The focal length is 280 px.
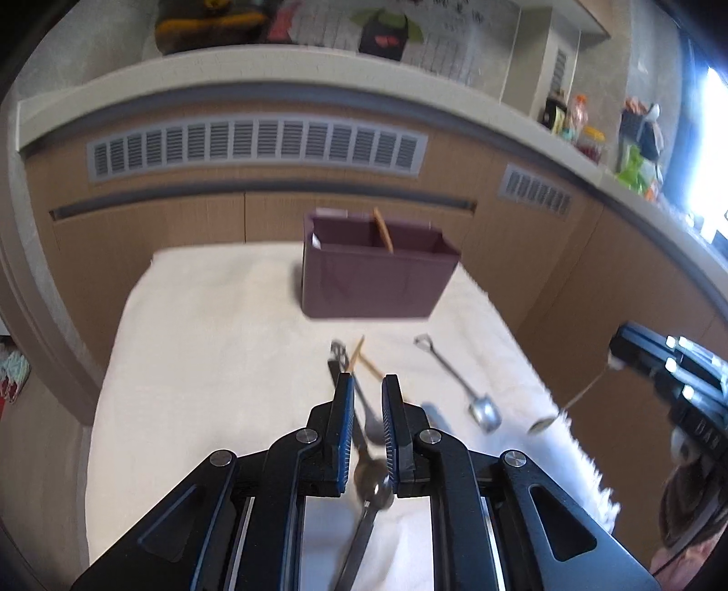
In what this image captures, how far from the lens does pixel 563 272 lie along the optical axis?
2.311 feet

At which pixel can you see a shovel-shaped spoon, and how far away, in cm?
(485, 413), 27.8 cm

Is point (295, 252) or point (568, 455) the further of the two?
point (295, 252)

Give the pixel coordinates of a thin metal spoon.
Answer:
[568,404]

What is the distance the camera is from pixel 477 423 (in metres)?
0.271

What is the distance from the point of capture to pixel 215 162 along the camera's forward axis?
342mm

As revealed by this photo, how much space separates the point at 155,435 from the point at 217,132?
15.72 inches

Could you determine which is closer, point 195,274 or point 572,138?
point 195,274

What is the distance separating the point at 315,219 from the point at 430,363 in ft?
0.729

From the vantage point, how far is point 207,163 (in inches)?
13.31

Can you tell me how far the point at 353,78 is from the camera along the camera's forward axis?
29.4cm

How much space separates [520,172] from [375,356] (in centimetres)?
50.2

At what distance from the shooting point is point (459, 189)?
48.8cm

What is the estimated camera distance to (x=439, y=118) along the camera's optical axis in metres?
0.383

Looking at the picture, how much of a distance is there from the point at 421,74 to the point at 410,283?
32.3 centimetres

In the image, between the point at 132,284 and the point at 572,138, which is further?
the point at 572,138

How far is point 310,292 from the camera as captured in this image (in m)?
0.317

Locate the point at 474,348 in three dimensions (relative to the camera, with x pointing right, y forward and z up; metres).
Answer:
(0.147, 0.353, -0.054)

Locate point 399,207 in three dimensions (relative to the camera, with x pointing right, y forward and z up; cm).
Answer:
(6.3, 48.6, 18.2)
